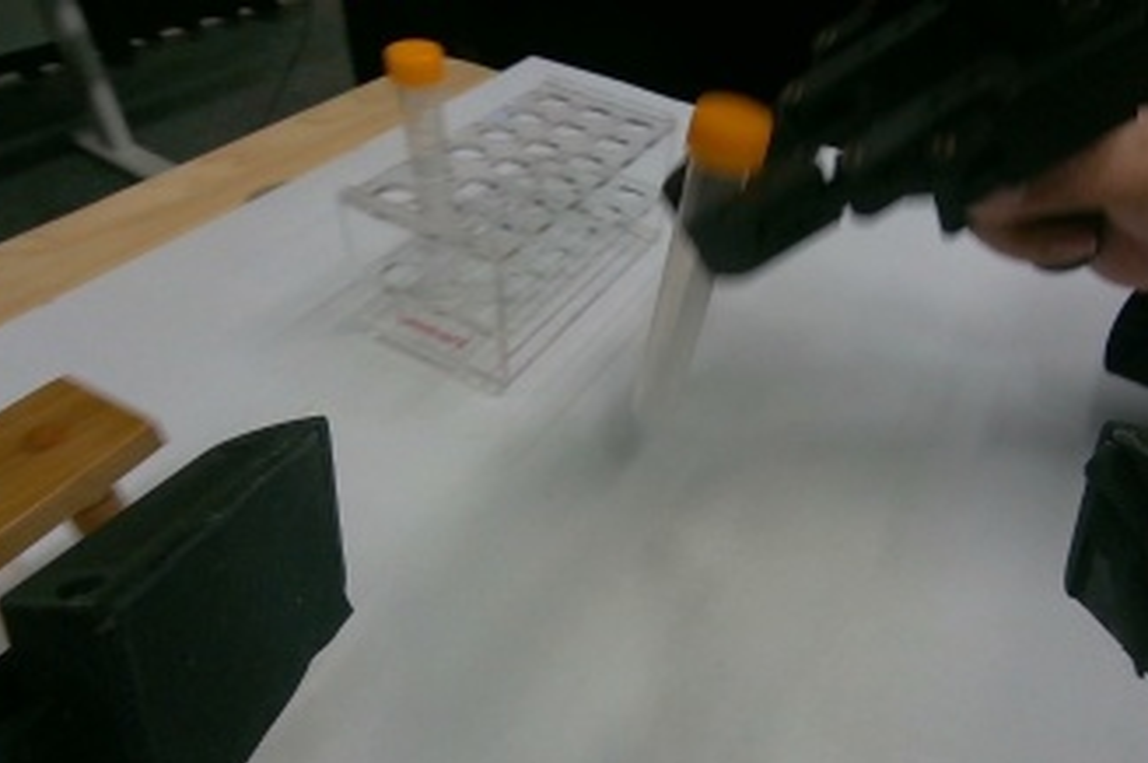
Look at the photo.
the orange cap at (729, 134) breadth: 0.8 in.
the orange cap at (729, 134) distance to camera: 7.5 in.
